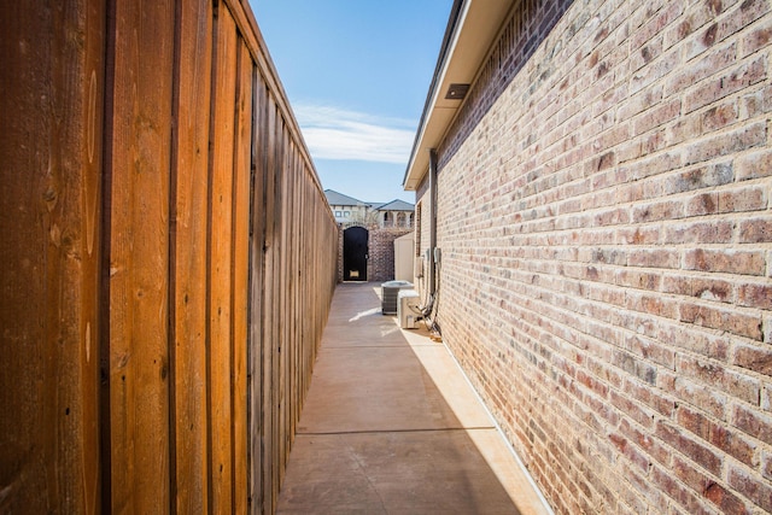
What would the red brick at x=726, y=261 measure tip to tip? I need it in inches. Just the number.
7.3
